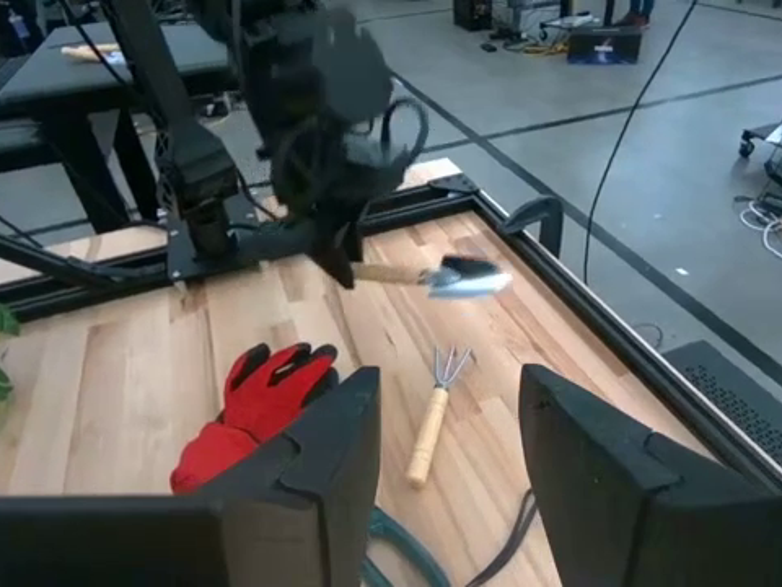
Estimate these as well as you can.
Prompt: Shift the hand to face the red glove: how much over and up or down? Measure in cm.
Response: 13.9 centimetres to the left, 19.0 centimetres down

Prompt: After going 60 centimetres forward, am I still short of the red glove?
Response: No

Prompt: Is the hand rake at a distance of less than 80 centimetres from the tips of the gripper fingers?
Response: Yes

